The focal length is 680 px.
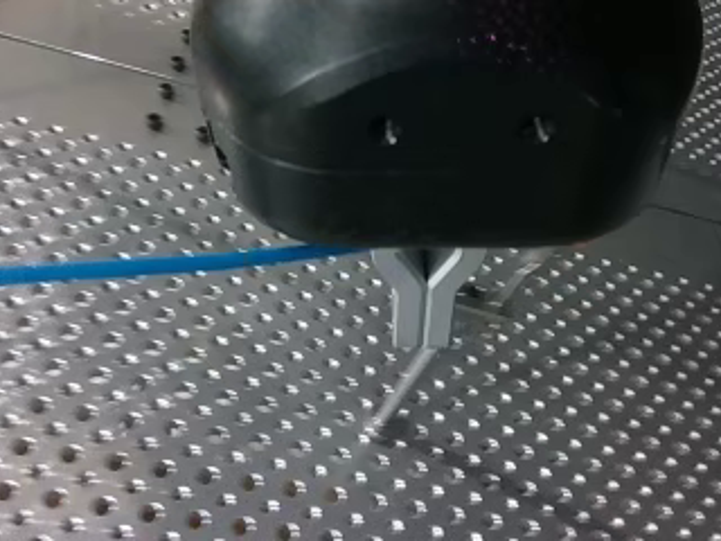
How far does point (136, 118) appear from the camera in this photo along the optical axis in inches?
16.89

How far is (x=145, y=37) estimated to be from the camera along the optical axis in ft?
1.565

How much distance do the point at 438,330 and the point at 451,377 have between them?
0.752ft

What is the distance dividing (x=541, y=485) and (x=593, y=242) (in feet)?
0.619

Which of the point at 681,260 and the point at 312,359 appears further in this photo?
the point at 681,260

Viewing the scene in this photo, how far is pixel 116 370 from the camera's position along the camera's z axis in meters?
0.322

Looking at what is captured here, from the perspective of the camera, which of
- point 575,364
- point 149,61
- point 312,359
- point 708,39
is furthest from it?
point 708,39

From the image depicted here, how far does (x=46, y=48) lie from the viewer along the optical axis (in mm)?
446

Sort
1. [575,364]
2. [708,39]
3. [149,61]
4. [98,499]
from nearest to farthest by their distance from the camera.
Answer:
[98,499] < [575,364] < [149,61] < [708,39]

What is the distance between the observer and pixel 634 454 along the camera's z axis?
1.209ft

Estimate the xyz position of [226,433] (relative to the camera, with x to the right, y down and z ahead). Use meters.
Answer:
(-0.063, 0.077, 0.320)

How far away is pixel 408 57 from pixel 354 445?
28.5 cm

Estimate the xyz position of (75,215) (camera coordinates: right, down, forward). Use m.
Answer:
(-0.153, -0.030, 0.373)

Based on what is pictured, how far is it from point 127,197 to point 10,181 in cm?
6.1

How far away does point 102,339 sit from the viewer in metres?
0.329

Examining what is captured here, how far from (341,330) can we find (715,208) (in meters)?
0.337

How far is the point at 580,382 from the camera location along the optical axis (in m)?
0.390

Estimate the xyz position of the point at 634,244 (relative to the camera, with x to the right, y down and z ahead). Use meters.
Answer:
(0.190, -0.018, 0.474)

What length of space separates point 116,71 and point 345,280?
209 millimetres

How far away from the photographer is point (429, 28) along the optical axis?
0.230 ft

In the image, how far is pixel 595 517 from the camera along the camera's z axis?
34.0 centimetres

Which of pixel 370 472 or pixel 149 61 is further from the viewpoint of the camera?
pixel 149 61

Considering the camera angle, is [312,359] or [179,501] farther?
[312,359]
